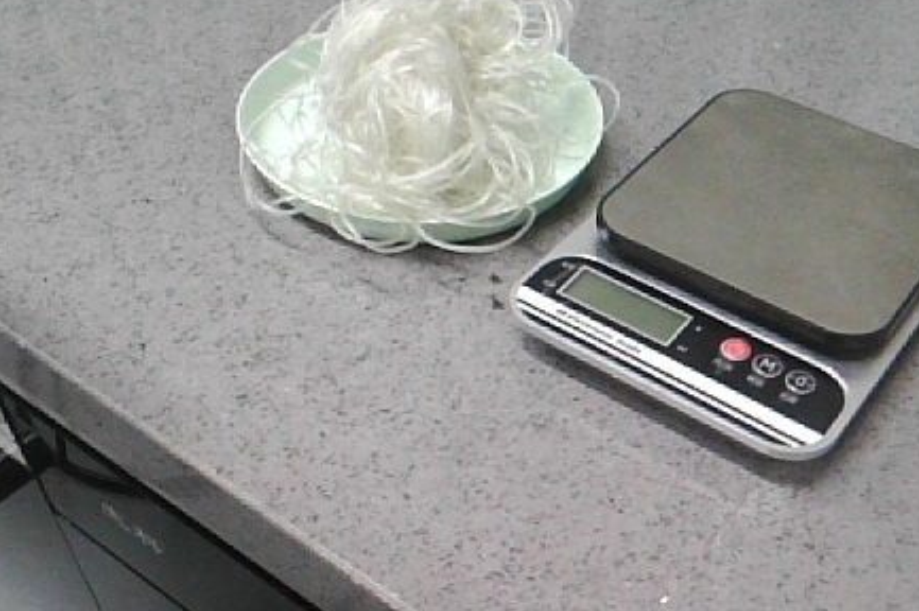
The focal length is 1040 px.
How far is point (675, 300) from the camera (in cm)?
44.1
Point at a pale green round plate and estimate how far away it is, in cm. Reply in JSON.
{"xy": [276, 109], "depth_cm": 54.7}
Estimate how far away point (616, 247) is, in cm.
45.5
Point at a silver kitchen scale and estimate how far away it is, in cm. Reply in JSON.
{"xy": [763, 266], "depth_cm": 43.8}
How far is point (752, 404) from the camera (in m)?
0.406
